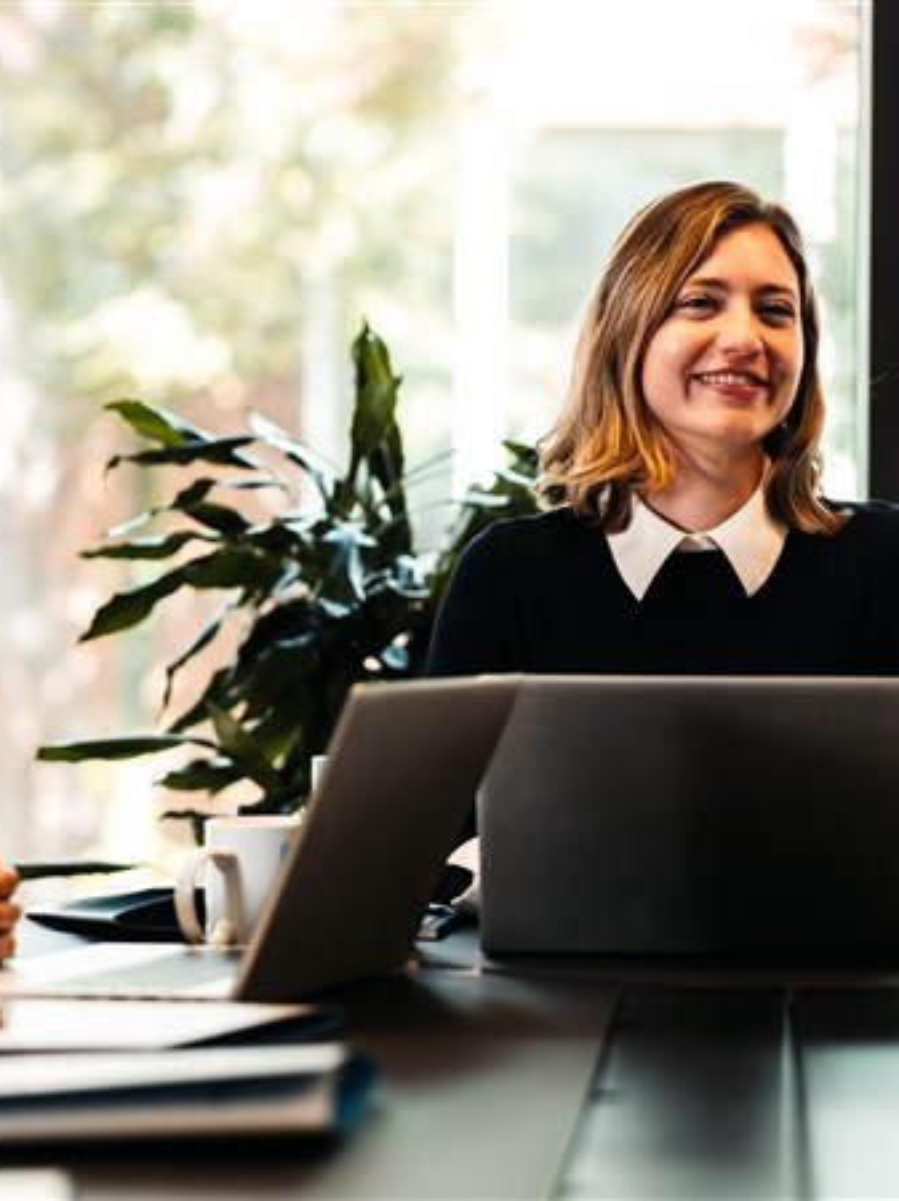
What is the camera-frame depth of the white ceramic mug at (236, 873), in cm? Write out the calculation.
Edge pixels: (259, 816), (198, 943)
True span across the line of sight ≈ 10.7 cm
Span in pixels = √((259 − 198)² + (943 − 816)²) = 141 px
Focal length ≈ 2260 px
Depth = focal length × true span ÷ span in pixels = 2260 × 10.7 ÷ 141 = 171.5 cm
